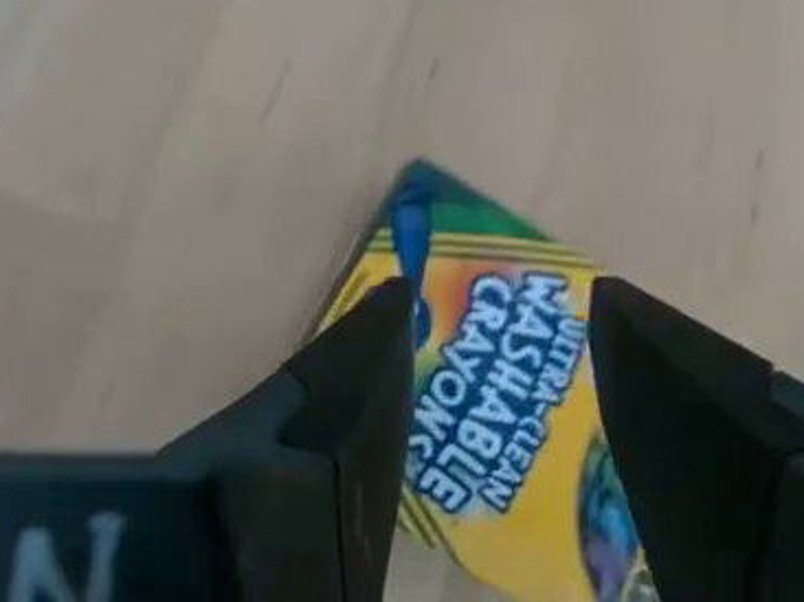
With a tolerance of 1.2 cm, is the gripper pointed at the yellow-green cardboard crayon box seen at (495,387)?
No

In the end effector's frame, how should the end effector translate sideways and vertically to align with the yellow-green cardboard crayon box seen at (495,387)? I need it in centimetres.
Right by 0.3 cm and down by 3.0 cm

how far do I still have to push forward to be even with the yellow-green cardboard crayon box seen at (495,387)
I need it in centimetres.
2.7 cm

